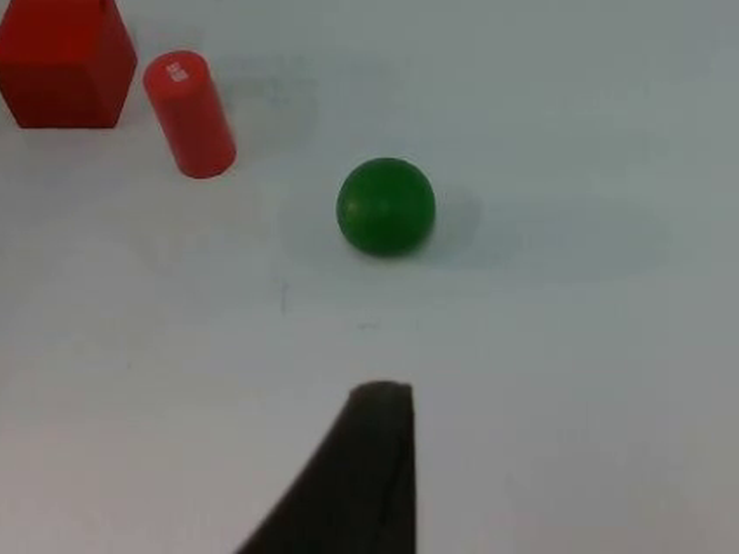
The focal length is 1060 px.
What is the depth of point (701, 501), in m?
0.393
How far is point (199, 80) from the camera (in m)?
0.465
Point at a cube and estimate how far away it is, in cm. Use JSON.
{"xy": [63, 59], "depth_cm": 49.1}
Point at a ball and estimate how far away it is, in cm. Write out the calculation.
Pixel: (386, 205)
Endpoints: (336, 207), (435, 207)
Apparent span = 435 - 336 = 99 px
Physical span: about 4.3 cm
Distance = focal length * physical span / apparent span = 1060 * 4.3 / 99 = 46.0 cm
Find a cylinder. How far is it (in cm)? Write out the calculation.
Pixel: (192, 113)
Endpoints: (167, 52), (212, 177)
Apparent span = sqrt((212 - 167)^2 + (177 - 52)^2) = 133 px
Physical span: about 6.4 cm
Distance = focal length * physical span / apparent span = 1060 * 6.4 / 133 = 51.0 cm
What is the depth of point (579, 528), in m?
0.389
